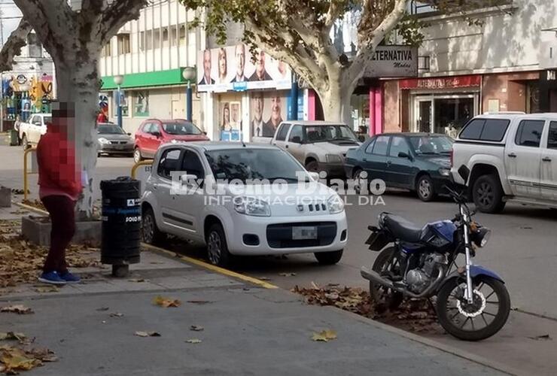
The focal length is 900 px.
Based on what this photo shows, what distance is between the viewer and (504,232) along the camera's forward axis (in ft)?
49.2

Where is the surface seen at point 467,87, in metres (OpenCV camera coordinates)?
(6.04, -3.22, 28.70)

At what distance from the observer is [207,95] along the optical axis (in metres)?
45.1

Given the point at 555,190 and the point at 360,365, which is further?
the point at 555,190

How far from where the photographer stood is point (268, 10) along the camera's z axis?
25.7 meters

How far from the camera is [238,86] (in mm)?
40594

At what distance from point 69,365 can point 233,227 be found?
15.9 ft

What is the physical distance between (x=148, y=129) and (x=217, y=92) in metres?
10.0

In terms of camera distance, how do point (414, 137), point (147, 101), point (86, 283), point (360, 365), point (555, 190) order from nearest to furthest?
1. point (360, 365)
2. point (86, 283)
3. point (555, 190)
4. point (414, 137)
5. point (147, 101)

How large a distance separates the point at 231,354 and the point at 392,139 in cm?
1502

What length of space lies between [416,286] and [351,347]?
1.33 m

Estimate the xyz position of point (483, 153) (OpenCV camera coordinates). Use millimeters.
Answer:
(4005, -683, 17484)

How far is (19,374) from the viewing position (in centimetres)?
616

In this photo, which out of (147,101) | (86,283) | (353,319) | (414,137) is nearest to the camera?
(353,319)

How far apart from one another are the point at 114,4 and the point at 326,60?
1429 cm

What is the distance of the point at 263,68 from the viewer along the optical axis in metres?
38.6

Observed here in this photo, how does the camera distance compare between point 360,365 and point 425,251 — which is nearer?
point 360,365

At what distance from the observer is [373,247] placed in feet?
29.0

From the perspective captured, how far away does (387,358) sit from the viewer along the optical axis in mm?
6887

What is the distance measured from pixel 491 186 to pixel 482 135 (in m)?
1.06

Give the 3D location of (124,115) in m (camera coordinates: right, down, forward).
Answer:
(-9.68, -4.57, 56.28)

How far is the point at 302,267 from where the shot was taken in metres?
11.9

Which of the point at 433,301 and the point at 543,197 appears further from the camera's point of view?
the point at 543,197
